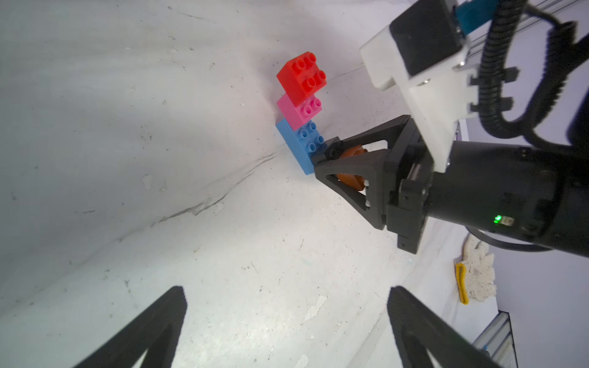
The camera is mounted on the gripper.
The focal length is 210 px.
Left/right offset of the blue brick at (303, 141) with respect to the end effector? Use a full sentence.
I need to move sideways to line up with the blue brick at (303, 141), and the move is 1.5 cm right.
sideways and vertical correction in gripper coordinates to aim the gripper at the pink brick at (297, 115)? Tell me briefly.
The gripper should go 0.8 cm right and 5.0 cm up.
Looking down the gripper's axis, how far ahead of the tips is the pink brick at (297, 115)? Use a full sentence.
The axial distance from the jaws to the pink brick at (297, 115) is 14.6 cm.
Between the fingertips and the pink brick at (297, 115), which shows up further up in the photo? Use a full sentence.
In the photo, the pink brick at (297, 115) appears further up.
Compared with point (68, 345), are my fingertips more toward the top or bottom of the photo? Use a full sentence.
The fingertips are nearer the top of the photo than point (68, 345).
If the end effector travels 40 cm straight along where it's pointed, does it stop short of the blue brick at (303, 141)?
No.
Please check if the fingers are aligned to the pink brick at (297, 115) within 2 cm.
No.
